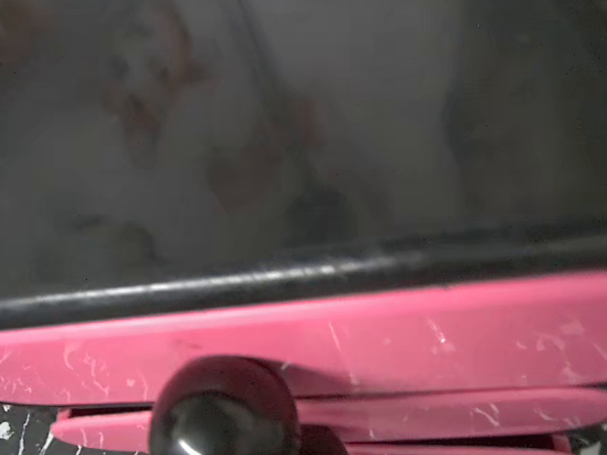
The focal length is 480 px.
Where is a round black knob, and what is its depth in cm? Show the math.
Position in the image: (226, 419)
Opposite edges: (149, 437), (299, 437)
Size in the image = 299 - 149 = 150 px
True size: about 2.9 cm
Distance from the camera = focal length * true size / size in the image = 480 * 2.9 / 150 = 9.3 cm
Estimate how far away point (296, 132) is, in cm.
8.4
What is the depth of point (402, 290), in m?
0.071
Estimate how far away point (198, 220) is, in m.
0.083
